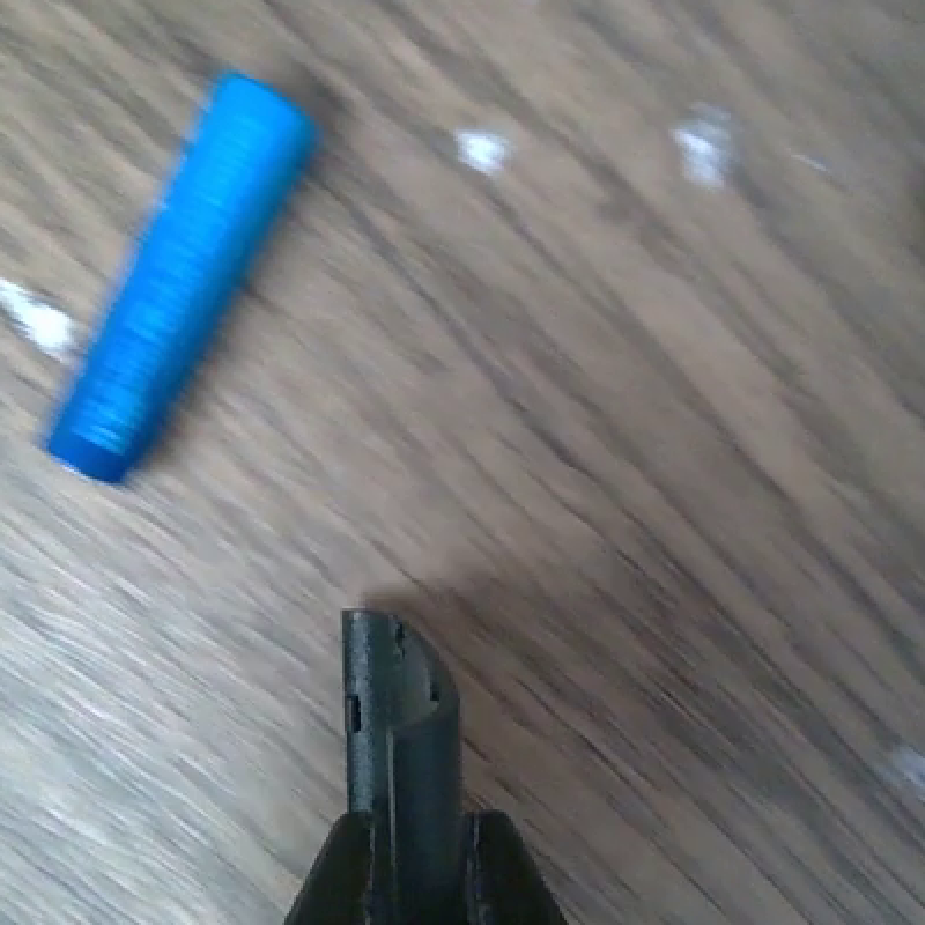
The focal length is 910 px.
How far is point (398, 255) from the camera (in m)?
0.098
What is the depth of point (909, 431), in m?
0.098
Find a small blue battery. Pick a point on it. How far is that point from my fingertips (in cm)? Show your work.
Where the fingertips would meet: at (468, 866), depth ≈ 9.5 cm
Small blue battery: at (255, 142), depth ≈ 8.8 cm
Forward = object depth − fingertip depth = 8.8 − 9.5 = -0.7 cm
Right of the fingertips ≈ -2.1 cm
Down from the fingertips ≈ -7.4 cm
Total distance = √(forward² + right² + down²) = √((-0.7)² + (-2.1)² + (-7.4)²) = 7.7 cm
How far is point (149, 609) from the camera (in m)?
0.103
